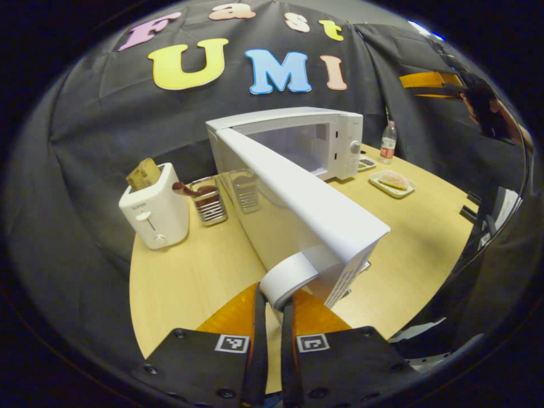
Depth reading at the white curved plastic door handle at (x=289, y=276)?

113 mm

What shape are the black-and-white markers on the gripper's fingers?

The markers are square.

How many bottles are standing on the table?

Just one.

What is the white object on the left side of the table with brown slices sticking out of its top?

It is a toaster.

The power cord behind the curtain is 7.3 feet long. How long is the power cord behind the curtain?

The power cord is 7.3 feet long.

